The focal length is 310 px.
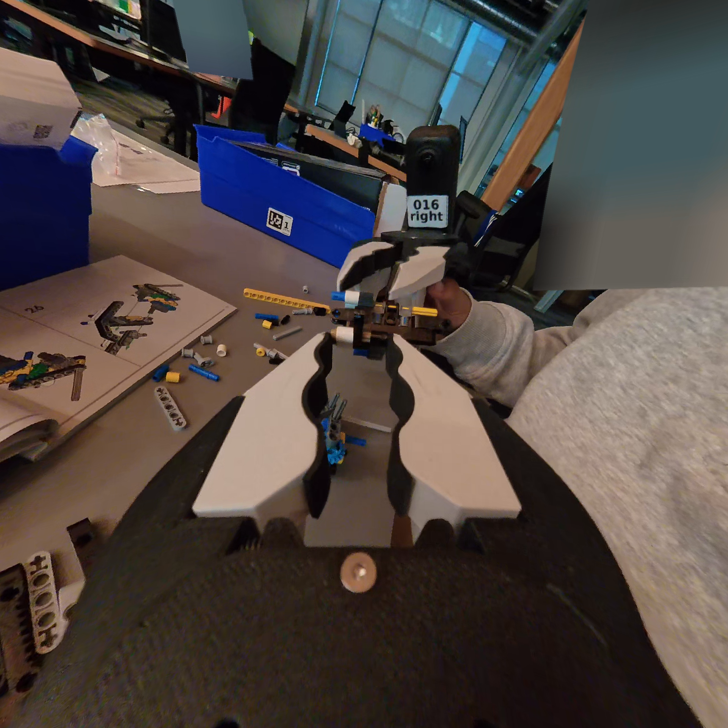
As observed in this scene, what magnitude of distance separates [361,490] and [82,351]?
0.217 m

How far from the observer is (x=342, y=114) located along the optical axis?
3.566 metres

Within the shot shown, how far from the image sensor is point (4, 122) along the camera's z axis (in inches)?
7.10

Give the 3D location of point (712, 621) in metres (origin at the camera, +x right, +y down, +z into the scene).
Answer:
(0.156, 0.115, 0.137)

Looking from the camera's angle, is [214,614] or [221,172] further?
[221,172]

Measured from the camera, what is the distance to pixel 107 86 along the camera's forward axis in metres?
3.566

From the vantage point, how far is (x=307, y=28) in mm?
4872

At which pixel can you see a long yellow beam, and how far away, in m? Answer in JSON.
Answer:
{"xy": [283, 301], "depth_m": 0.359}

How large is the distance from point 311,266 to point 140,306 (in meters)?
0.253

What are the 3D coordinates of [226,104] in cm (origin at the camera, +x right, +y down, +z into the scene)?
(-144.2, -272.6, 321.3)

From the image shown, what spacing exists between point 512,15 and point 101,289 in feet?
20.349

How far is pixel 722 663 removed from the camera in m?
0.129

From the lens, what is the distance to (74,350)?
8.26 inches

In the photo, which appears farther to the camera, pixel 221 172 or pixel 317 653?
pixel 221 172

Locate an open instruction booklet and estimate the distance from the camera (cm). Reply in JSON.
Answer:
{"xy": [118, 327], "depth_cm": 23.9}

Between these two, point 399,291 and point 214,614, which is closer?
point 214,614

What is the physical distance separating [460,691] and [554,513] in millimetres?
38

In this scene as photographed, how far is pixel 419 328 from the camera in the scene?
0.148m

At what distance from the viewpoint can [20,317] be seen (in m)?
0.213
